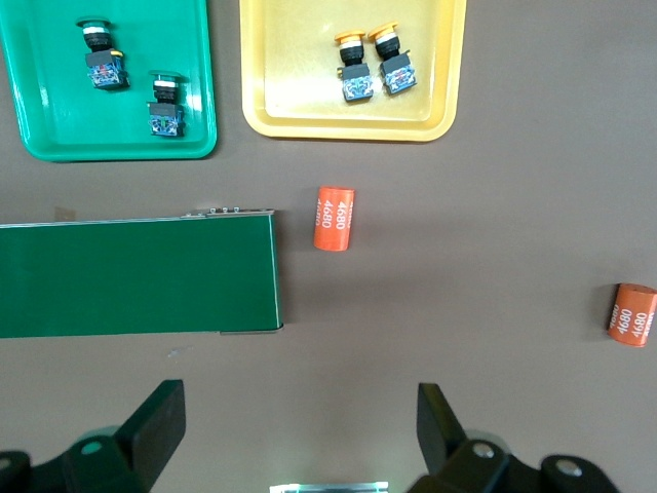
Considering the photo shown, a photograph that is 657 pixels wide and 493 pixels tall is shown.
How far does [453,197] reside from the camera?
54.4 centimetres

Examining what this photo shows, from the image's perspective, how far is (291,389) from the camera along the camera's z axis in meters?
0.62

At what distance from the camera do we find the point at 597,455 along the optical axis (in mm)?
642

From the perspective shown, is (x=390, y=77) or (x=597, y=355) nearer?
(x=390, y=77)

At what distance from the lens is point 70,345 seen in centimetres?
60.4

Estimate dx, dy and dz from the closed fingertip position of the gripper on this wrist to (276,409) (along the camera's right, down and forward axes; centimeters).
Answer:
(-7.6, 19.5, 46.3)

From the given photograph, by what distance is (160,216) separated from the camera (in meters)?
0.55

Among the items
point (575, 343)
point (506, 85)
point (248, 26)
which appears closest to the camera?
point (248, 26)

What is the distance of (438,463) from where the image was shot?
0.12 metres

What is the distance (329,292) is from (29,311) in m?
0.40

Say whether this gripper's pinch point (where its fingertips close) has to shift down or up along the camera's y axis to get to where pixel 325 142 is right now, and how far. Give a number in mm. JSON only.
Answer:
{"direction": "up", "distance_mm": 201}

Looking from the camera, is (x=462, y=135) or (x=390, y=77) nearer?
(x=390, y=77)

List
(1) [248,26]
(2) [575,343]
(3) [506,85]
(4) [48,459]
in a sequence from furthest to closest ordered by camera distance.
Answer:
1. (4) [48,459]
2. (2) [575,343]
3. (3) [506,85]
4. (1) [248,26]

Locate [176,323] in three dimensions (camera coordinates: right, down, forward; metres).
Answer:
(-0.202, 0.097, 0.515)

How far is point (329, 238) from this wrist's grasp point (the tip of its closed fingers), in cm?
36.8

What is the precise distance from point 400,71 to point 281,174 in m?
0.20

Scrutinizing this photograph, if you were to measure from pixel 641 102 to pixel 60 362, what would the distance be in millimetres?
906

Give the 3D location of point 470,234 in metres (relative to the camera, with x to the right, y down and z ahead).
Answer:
(0.195, -0.019, 0.556)

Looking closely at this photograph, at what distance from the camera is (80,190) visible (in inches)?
21.54

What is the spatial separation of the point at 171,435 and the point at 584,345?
638 mm

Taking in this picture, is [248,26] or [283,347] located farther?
[283,347]

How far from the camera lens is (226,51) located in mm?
503

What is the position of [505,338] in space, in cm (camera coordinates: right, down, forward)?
(26.1, 13.5, 59.3)

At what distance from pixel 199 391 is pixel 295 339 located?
178 millimetres

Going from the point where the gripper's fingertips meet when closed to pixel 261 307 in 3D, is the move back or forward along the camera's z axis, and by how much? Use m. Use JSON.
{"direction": "forward", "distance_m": 0.348}

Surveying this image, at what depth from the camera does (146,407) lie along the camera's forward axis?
127 millimetres

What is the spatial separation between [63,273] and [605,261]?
736 millimetres
